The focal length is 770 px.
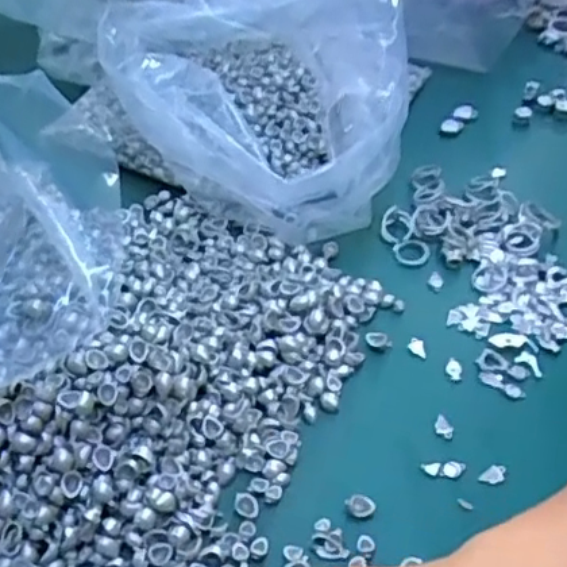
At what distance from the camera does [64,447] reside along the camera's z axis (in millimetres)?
358

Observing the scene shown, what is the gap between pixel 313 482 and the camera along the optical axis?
37.3 cm

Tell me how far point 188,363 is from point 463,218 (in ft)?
0.663

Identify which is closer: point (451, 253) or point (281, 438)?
point (281, 438)

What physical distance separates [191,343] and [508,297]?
184 mm

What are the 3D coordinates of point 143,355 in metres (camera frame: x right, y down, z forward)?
(-0.071, 0.037, 0.388)

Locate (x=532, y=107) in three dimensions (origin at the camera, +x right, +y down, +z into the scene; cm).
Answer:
(17.3, -12.2, 55.7)

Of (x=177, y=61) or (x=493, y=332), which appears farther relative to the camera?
(x=177, y=61)

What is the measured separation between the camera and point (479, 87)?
575 millimetres

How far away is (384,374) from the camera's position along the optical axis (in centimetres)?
41.9

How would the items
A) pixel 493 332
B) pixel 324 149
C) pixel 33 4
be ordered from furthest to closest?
pixel 33 4 → pixel 324 149 → pixel 493 332

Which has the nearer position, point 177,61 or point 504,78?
point 177,61

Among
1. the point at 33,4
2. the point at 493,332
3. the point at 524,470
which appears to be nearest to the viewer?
the point at 524,470

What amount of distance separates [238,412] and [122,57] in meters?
0.259

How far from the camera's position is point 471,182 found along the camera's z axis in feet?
1.681

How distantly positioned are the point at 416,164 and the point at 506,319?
138 millimetres

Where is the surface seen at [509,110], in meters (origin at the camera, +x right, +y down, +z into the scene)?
(0.159, -0.121, 0.560)

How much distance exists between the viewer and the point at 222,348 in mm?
413

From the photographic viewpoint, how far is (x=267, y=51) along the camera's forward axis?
1.786 ft

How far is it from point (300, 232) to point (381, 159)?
6.6cm

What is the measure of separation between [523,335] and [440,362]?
49 millimetres

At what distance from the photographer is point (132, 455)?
362 millimetres

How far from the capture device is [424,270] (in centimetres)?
46.9
